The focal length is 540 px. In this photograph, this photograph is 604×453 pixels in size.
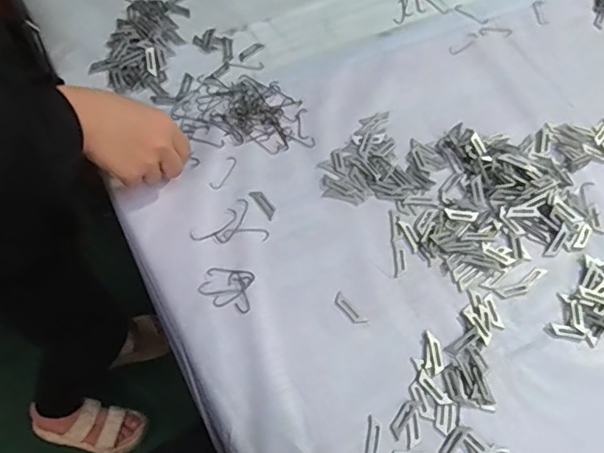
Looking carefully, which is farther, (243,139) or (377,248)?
(243,139)

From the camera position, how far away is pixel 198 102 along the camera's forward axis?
0.584m

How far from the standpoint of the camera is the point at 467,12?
690mm

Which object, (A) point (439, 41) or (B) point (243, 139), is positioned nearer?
(B) point (243, 139)

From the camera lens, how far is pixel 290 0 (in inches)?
26.46

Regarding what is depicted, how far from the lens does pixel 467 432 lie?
1.347 feet

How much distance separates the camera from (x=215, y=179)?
0.533m

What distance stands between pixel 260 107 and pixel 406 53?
19.0cm

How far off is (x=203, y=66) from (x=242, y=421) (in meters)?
0.390

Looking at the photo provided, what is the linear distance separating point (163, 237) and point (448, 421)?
0.973ft

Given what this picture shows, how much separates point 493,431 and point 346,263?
18.9 cm

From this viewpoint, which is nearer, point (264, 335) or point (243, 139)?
point (264, 335)

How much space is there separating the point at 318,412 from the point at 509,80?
0.447 meters

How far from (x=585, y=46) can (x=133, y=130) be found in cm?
55.4

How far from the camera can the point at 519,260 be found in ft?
1.658

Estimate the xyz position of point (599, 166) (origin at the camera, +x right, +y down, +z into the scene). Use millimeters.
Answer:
(313, -61, 570)

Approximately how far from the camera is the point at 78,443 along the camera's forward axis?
1046mm

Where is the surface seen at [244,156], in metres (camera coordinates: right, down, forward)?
(-0.058, -0.069, 0.553)

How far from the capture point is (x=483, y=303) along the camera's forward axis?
47.9 cm

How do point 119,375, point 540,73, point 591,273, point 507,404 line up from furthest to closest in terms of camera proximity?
point 119,375 > point 540,73 > point 591,273 > point 507,404

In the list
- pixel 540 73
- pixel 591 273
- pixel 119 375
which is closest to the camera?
pixel 591 273

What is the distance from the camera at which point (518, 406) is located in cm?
43.3

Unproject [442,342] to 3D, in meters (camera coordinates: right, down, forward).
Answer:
(0.122, 0.102, 0.456)
